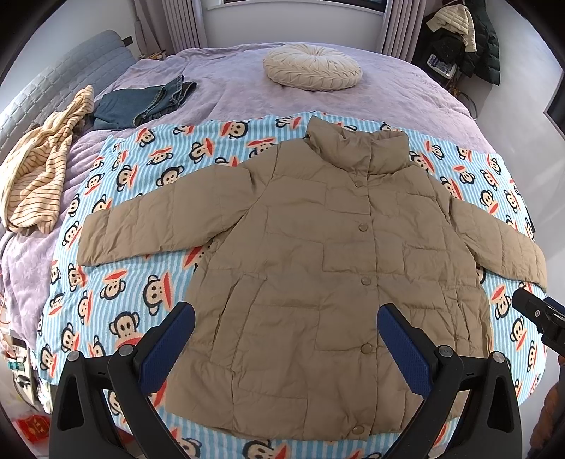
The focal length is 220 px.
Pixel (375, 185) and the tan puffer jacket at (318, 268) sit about 0.22 m from each other.
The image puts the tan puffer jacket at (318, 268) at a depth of 0.33 m.
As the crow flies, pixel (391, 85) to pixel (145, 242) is 1.02 m.
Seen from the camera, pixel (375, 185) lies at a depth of 0.41 m.
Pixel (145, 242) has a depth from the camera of 0.37 m.
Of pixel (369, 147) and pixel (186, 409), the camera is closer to pixel (186, 409).
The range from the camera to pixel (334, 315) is 0.29 m.
